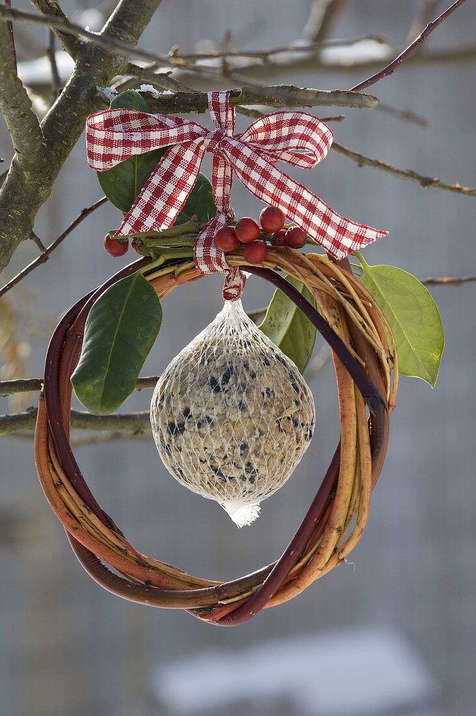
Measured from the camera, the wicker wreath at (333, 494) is 41 centimeters away.
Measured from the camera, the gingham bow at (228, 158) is 43 centimeters away.
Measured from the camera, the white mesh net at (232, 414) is 44 centimeters away.
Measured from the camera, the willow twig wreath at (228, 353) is 45 centimeters away.
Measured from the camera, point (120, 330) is 41 centimeters away.
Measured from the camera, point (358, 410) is 41 centimeters away.
